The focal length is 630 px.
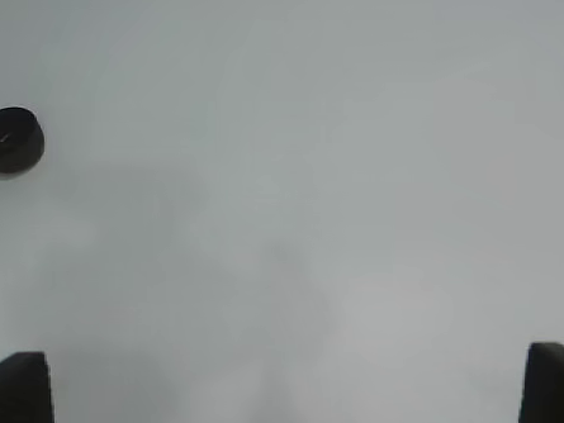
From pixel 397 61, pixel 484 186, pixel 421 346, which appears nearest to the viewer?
pixel 421 346

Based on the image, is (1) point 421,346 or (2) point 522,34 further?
(2) point 522,34

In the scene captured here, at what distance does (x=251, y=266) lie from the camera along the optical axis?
0.384 m

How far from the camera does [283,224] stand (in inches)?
15.75

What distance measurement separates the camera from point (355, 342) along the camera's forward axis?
1.163ft

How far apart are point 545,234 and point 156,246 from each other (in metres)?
0.238

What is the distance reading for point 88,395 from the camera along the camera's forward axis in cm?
34.5

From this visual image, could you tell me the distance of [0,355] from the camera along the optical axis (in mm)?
361

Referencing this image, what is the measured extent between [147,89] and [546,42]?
298 mm

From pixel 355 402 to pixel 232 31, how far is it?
0.305 metres

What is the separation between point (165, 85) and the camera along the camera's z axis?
1.552 ft

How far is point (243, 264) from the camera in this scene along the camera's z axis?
38.6cm

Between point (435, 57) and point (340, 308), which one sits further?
point (435, 57)

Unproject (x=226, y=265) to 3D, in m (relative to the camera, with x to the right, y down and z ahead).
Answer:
(-0.034, 0.033, 0.386)

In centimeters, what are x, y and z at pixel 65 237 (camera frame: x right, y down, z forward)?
(-13.8, 1.7, 40.3)

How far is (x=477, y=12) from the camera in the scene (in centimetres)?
50.1

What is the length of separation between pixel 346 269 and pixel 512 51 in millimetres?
222

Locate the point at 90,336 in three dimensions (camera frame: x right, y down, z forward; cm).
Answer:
(-11.0, 7.2, 36.4)

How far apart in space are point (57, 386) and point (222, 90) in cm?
23.5

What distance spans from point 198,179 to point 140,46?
0.468 ft

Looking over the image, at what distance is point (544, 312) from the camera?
36.0cm

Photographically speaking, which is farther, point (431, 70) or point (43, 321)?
point (431, 70)

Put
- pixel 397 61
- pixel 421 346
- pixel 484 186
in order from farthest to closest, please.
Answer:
pixel 397 61 → pixel 484 186 → pixel 421 346
